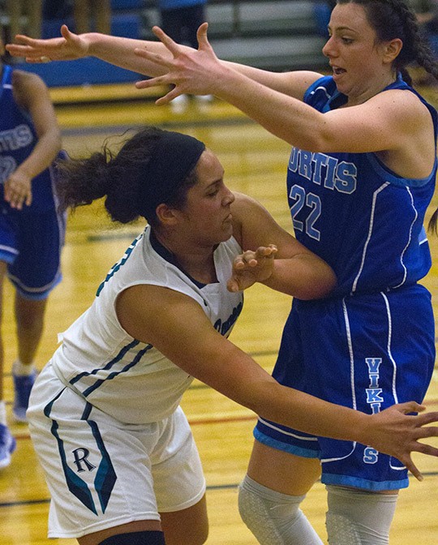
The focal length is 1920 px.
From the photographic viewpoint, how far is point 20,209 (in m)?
8.17

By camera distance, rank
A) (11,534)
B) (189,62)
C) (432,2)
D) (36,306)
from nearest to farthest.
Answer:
(189,62) < (11,534) < (36,306) < (432,2)

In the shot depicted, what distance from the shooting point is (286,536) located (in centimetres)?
536

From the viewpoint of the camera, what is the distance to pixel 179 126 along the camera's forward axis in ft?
63.2

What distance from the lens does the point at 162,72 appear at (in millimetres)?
5754

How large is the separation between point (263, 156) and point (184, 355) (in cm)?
1299

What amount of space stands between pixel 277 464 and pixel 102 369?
2.13ft

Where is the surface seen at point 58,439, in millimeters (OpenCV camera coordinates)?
(-409, 428, 4906)

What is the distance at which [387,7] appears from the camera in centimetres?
457

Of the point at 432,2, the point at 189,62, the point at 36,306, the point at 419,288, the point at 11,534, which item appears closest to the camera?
the point at 189,62

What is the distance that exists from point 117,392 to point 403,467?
0.77m

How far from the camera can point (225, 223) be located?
4.63m

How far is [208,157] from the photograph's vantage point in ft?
15.1

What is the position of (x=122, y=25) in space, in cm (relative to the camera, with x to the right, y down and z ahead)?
(-109, -278, 2164)

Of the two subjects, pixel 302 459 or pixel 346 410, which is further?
pixel 302 459

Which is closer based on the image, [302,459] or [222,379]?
[222,379]

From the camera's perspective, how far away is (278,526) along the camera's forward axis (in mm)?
5328

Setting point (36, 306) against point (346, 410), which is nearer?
point (346, 410)

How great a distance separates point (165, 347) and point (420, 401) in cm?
73

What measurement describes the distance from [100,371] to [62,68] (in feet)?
58.5

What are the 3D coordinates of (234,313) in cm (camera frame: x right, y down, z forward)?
(4, 11, 493)

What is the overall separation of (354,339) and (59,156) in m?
3.86

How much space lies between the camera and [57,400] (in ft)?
16.3
